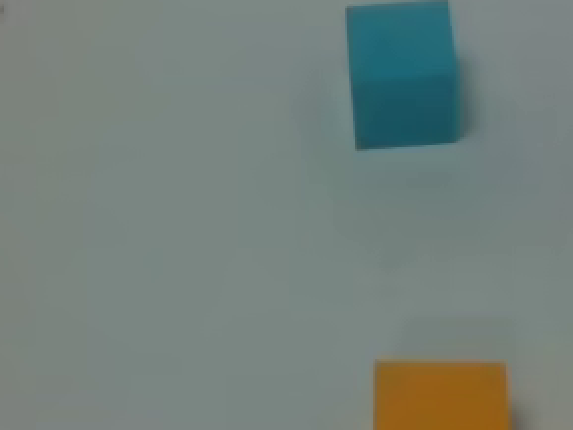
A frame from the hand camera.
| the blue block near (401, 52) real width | 3.9 cm |
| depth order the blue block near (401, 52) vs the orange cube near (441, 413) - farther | the blue block |
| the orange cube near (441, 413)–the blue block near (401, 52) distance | 15.3 cm |
